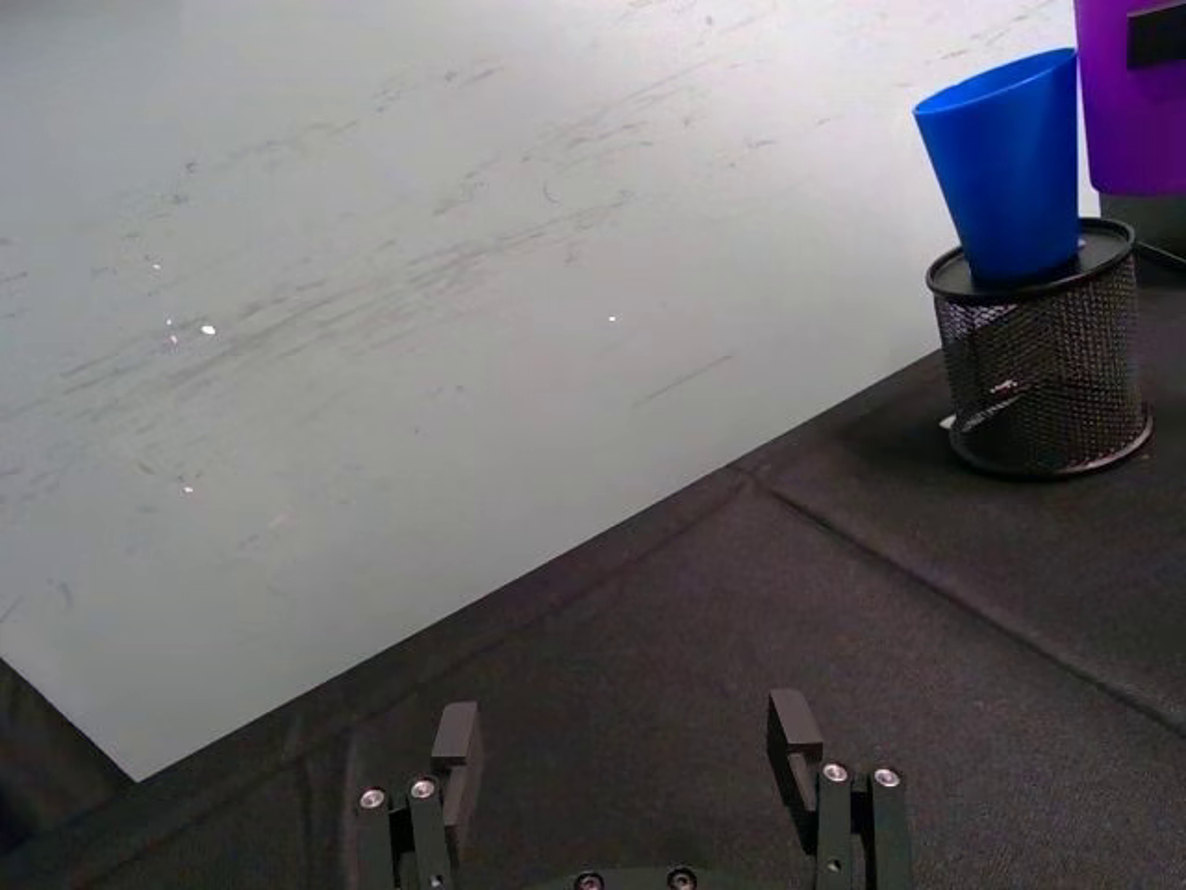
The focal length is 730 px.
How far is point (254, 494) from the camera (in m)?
0.66
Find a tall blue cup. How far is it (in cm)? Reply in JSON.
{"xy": [997, 130], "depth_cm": 29.4}
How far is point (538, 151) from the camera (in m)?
0.64
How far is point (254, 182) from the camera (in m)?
0.58
